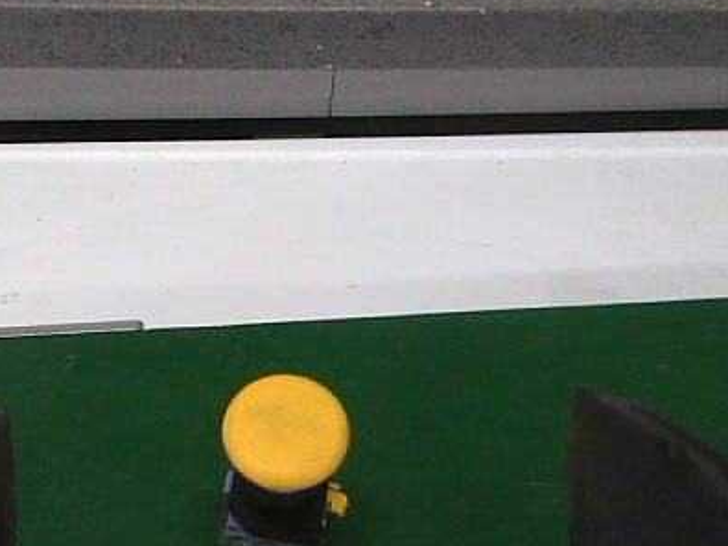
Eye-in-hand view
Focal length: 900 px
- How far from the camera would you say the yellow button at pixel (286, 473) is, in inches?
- about 10.5in
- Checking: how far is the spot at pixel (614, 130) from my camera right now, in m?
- about 0.590m
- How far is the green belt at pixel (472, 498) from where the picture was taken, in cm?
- about 34.2cm
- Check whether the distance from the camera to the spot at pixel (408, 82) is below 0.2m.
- no
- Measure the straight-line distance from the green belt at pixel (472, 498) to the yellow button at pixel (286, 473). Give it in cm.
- about 10.1cm
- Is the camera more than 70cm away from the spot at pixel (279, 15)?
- no
